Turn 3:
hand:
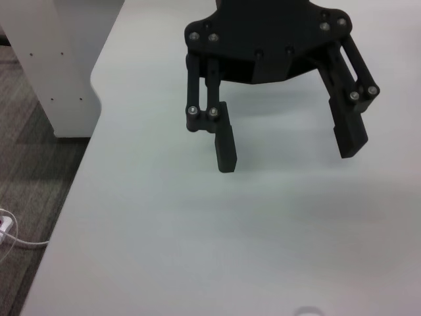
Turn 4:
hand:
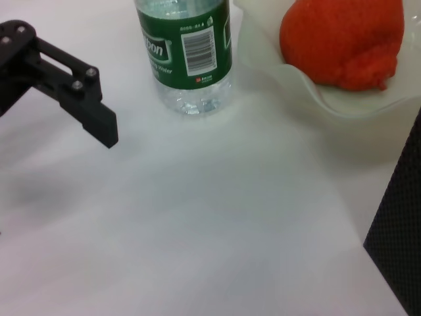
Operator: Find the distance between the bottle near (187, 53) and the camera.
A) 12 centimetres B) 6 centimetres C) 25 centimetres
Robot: C) 25 centimetres
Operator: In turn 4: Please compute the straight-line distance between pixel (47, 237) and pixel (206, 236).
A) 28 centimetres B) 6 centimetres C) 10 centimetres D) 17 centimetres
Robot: C) 10 centimetres
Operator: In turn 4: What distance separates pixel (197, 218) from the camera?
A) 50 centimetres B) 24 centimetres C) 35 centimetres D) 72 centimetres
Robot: B) 24 centimetres
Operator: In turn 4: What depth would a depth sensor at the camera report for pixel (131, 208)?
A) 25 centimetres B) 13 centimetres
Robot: A) 25 centimetres
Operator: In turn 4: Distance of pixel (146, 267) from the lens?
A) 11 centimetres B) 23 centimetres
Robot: B) 23 centimetres
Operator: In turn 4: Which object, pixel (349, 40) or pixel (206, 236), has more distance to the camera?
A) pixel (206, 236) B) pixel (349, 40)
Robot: B) pixel (349, 40)
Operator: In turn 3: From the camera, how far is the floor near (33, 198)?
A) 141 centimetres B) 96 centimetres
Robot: A) 141 centimetres
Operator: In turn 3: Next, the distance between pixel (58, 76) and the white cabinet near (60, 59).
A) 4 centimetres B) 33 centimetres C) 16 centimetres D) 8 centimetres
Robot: D) 8 centimetres
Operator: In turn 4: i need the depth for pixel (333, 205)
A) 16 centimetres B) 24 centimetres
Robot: B) 24 centimetres
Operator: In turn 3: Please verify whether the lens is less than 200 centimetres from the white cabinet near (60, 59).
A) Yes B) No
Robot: A) Yes
